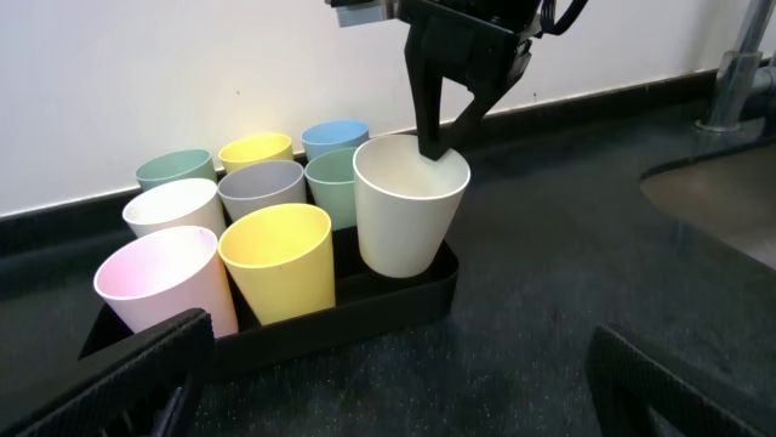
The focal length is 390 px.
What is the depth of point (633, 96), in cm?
56.5
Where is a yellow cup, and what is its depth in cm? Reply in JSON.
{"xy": [281, 273], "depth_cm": 23.6}
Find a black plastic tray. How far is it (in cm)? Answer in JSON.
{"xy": [383, 304], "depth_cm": 27.0}
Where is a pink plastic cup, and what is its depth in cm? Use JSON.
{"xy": [136, 273], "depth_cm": 26.8}
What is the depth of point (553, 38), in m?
0.502
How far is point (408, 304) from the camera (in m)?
0.276
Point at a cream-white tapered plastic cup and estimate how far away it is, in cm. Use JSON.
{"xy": [392, 199], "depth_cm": 23.0}
